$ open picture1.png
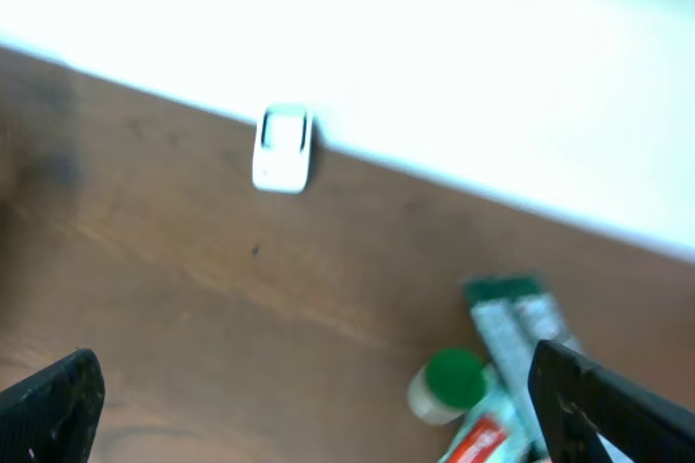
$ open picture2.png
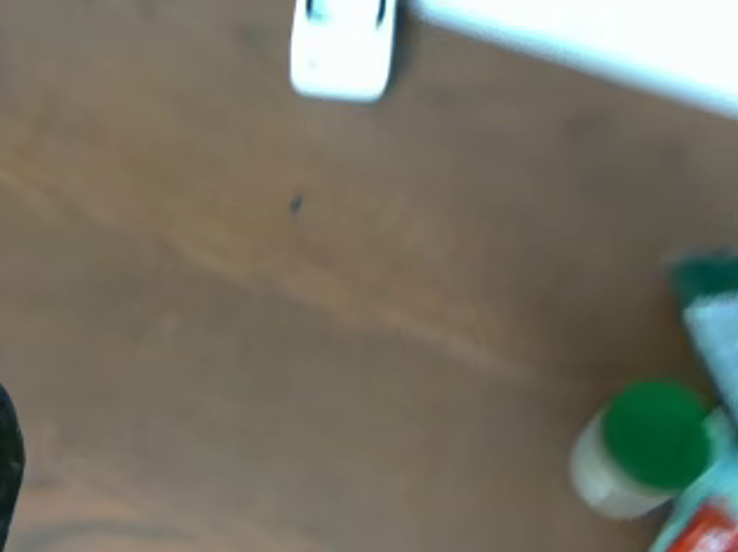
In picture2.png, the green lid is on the right.
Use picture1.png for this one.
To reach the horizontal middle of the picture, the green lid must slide left.
